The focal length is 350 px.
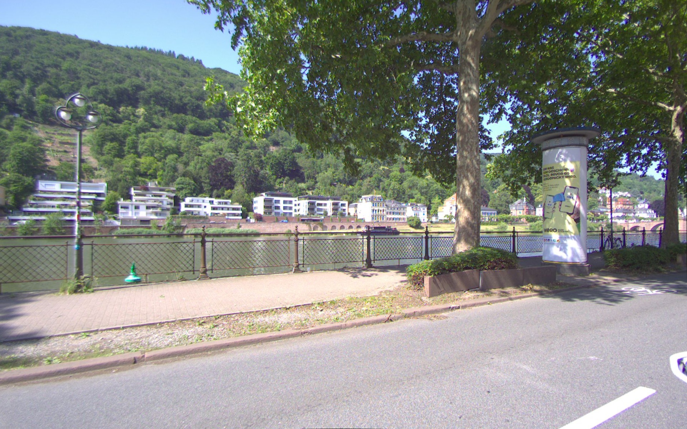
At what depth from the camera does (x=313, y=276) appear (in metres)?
9.02

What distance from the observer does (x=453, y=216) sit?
9.16 metres

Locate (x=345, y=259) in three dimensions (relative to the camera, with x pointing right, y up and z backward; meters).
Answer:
(-0.01, -1.26, -11.00)

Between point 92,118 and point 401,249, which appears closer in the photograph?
point 92,118

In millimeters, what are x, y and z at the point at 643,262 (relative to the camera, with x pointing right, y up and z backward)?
(10353, -1517, -12256)

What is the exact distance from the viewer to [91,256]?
7665 mm

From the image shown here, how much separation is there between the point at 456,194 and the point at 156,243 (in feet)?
24.3

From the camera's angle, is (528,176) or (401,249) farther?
(528,176)

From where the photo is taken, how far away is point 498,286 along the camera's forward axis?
320 inches

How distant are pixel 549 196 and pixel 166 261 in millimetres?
11081

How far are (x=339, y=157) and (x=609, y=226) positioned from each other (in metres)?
17.5

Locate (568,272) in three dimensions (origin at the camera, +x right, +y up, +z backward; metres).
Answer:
(6.63, -1.59, -10.53)

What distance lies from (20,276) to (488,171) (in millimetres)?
22210

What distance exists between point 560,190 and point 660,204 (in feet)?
30.0

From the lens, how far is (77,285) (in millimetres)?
7276

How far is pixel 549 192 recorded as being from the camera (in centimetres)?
1101

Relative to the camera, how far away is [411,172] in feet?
60.0

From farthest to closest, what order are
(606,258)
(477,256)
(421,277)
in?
(606,258) > (477,256) > (421,277)

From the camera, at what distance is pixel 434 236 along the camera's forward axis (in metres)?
12.9

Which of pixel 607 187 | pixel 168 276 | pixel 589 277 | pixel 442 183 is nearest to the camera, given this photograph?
pixel 168 276

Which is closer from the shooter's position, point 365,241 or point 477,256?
point 477,256

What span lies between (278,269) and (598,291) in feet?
26.0

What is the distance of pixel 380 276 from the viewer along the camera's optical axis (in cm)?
930
